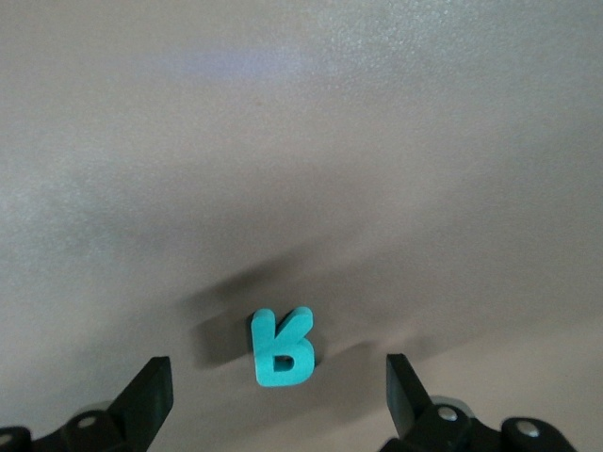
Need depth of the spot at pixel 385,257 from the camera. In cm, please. 15.2
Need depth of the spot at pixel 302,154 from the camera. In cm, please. 14.0
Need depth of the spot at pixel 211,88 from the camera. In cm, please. 13.4
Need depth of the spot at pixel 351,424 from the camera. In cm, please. 17.4
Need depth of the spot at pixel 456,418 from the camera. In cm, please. 10.1
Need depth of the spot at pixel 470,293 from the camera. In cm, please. 15.7
